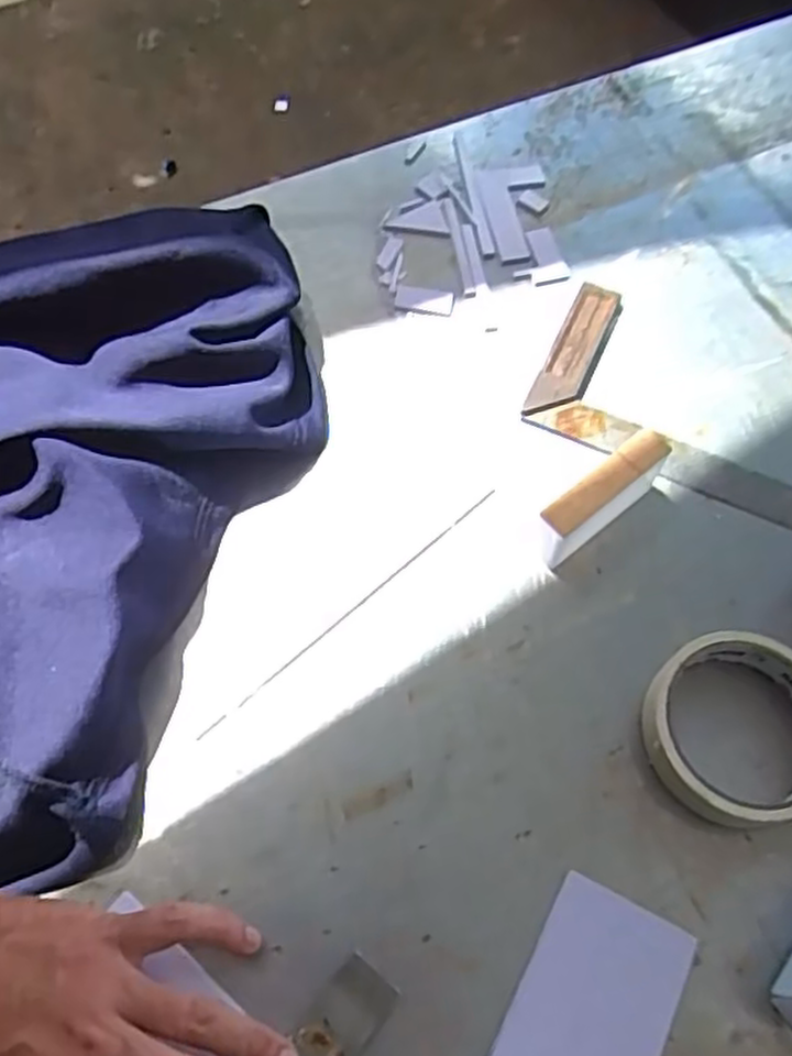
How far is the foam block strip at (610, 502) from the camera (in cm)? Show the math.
Edges: (543, 545), (668, 440)
True size ≈ 8.7 cm
Apparent size = √((668 − 543)² + (545 − 440)²) = 163 px
Focal length ≈ 850 px
Depth = focal length × true size / apparent size = 850 × 8.7 / 163 = 45.4 cm
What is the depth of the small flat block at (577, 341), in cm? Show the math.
Edges: (597, 285), (532, 415)
True size ≈ 8.8 cm
Apparent size = √((597 − 532)² + (415 − 285)²) = 145 px
Depth = focal length × true size / apparent size = 850 × 8.8 / 145 = 51.6 cm
